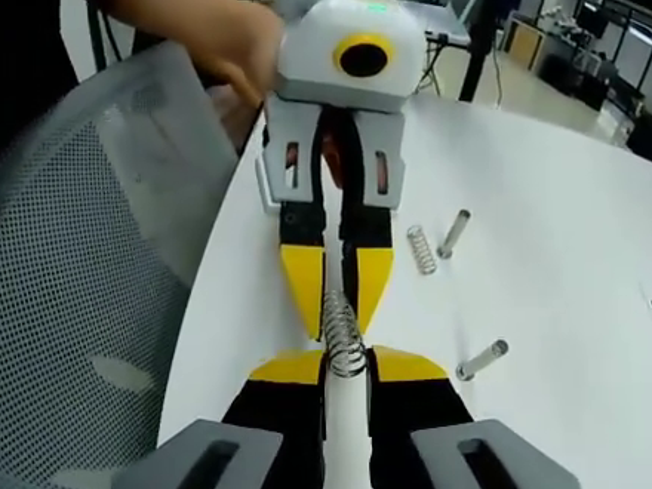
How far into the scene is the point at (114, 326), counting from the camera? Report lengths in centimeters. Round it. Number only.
20
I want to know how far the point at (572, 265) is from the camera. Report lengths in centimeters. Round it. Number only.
30
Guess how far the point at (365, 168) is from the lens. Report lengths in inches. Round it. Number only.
7
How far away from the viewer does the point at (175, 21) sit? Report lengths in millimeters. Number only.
185
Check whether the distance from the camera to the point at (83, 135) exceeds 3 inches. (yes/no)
yes
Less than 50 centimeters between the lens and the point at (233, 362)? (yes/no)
yes
